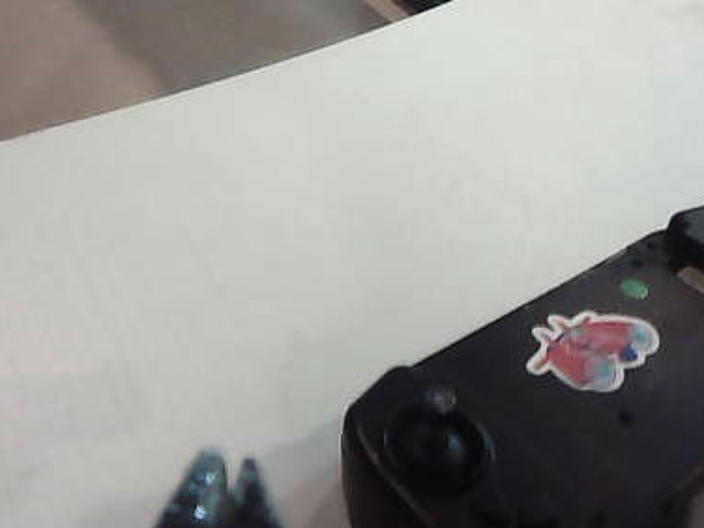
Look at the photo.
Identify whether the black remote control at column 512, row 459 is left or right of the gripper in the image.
right

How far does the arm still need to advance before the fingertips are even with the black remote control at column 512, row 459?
10.7 cm

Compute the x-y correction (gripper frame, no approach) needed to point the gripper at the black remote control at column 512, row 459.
right 6.6 cm, down 11.6 cm

